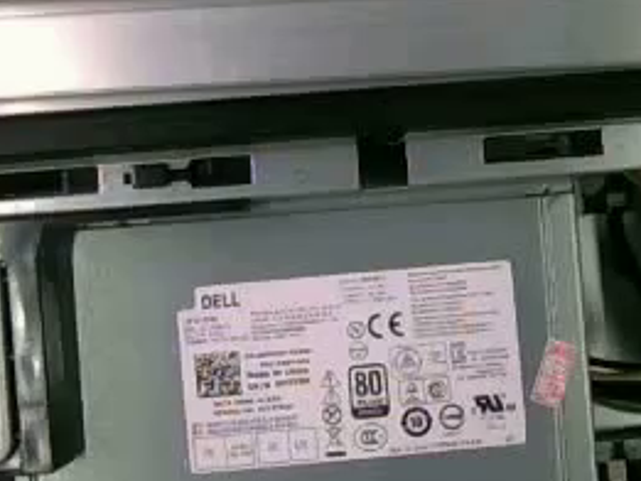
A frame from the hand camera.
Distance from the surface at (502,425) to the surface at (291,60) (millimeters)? It comes to 206 millimeters.
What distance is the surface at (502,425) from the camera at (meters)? About 0.222 meters.
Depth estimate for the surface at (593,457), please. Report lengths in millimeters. The depth is 221 millimeters.
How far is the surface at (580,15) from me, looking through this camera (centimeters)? Approximately 38.4 centimeters.
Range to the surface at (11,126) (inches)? Maybe 8.5 inches.
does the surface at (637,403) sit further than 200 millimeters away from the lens Yes.
